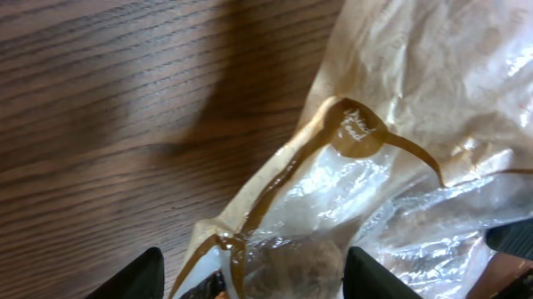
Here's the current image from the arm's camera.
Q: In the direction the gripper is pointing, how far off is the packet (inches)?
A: Something like 8.5 inches.
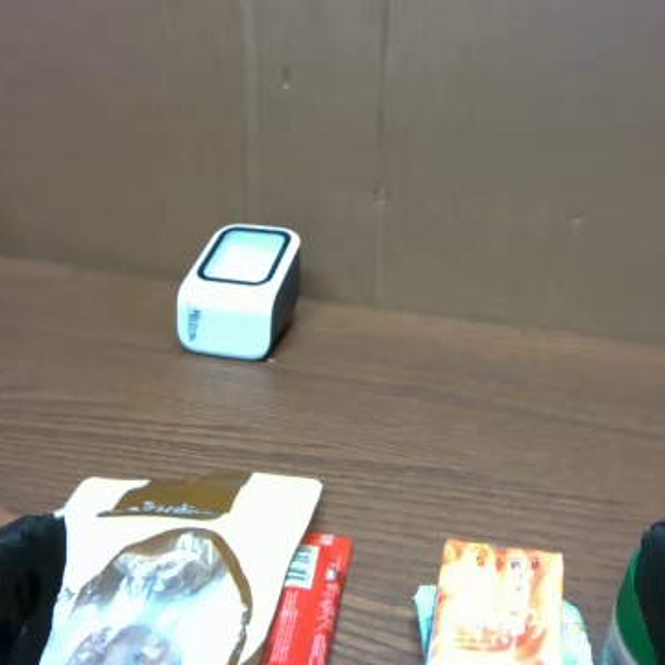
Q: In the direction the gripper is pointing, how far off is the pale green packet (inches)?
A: Something like 3.8 inches.
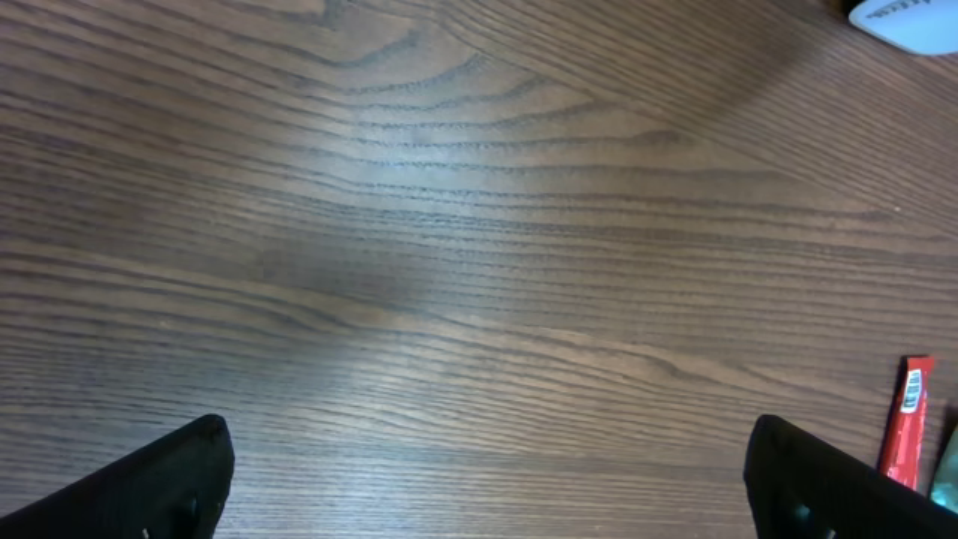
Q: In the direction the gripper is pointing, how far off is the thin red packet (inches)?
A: Something like 8.4 inches.
